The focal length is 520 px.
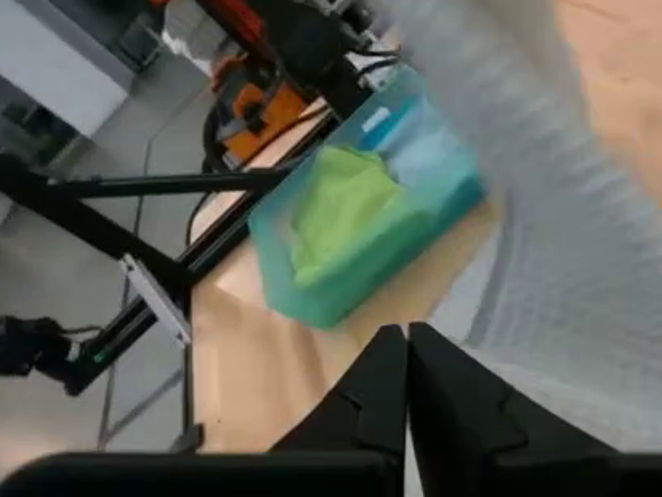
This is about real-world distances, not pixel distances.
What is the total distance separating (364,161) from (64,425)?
2.957 m

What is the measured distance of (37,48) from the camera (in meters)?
5.150

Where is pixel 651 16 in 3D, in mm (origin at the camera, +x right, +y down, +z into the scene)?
(284, -205, 449)

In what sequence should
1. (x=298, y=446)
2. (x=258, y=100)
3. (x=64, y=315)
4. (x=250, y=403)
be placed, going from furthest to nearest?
(x=64, y=315) → (x=258, y=100) → (x=250, y=403) → (x=298, y=446)

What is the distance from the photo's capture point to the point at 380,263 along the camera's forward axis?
48.5cm

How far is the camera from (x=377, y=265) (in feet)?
1.589

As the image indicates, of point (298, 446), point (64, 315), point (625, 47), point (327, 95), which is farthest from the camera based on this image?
point (64, 315)

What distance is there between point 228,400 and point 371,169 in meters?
0.293

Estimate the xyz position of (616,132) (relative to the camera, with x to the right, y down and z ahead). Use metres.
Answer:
(0.229, -0.093, 0.408)

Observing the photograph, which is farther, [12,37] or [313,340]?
[12,37]

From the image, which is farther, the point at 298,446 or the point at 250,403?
the point at 250,403

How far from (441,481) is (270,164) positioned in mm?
757

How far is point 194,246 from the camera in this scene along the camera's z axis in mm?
797

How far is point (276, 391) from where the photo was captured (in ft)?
1.699

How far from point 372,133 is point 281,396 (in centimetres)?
30.0

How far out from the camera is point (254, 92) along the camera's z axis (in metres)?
2.270

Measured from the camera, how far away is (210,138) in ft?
8.268

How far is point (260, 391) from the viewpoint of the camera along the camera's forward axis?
53.6 centimetres

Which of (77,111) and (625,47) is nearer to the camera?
(625,47)

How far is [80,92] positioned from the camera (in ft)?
17.741

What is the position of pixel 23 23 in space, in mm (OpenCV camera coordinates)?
(-2926, -2142, 5039)

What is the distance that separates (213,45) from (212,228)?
6.782ft

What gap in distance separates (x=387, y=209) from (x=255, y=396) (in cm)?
23.6
